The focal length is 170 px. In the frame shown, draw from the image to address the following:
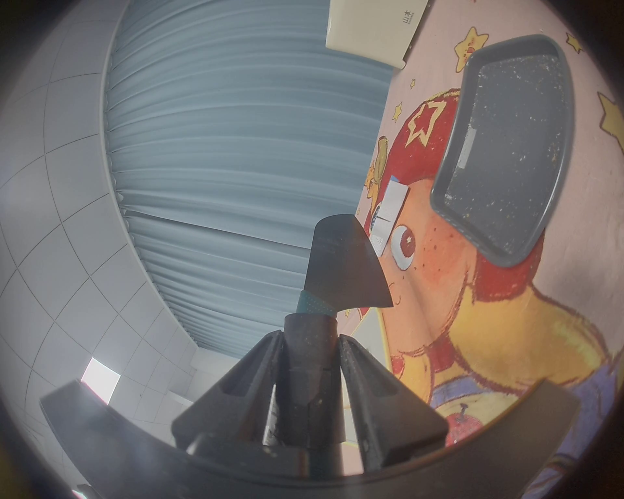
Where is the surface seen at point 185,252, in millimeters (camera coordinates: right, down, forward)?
(-1165, 30, 1336)

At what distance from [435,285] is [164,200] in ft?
5.304

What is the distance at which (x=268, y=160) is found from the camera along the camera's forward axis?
872 millimetres

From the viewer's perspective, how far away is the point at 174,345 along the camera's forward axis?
2148 millimetres

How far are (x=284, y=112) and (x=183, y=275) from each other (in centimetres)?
178.5

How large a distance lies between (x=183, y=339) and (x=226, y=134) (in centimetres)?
340.8

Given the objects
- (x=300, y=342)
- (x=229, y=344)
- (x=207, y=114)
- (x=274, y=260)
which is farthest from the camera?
(x=229, y=344)

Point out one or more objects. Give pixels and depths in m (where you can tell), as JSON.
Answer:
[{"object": "dark speckled tray-like plate", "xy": [507, 150]}, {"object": "knife", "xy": [345, 267], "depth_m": 0.121}]

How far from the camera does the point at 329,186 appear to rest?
925mm

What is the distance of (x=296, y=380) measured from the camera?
0.061 metres

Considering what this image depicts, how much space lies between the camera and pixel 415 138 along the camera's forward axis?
187 millimetres

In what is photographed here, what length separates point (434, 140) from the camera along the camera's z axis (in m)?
0.146

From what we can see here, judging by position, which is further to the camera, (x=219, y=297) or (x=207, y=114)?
(x=219, y=297)

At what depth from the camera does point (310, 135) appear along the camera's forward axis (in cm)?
77.7

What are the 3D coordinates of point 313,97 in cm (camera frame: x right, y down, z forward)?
(0.8, -75.2, 66.1)

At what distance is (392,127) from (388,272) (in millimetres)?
285

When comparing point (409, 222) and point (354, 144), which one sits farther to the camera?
point (354, 144)

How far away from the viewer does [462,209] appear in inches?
4.18
